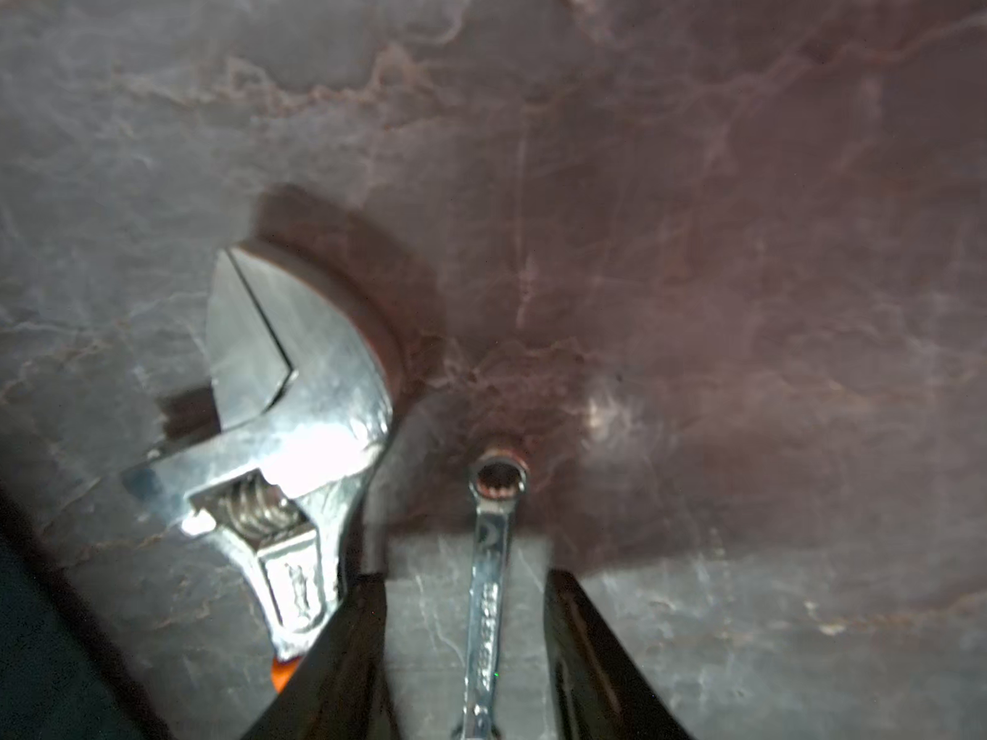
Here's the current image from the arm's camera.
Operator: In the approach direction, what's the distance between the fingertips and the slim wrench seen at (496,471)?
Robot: 0.8 centimeters
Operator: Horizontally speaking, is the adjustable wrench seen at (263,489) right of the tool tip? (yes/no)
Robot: no
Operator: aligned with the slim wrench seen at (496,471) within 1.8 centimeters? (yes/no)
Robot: no
